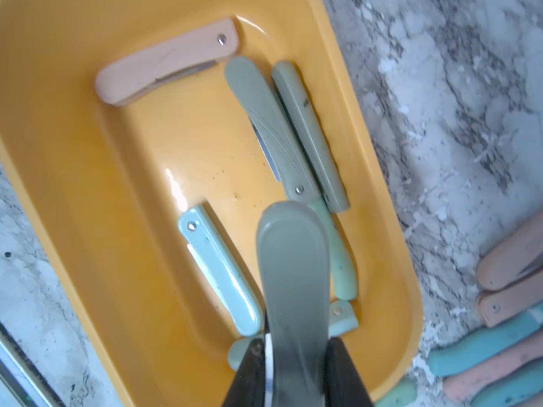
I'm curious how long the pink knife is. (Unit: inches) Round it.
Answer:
4 inches.
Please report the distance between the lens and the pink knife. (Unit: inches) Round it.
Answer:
7 inches.
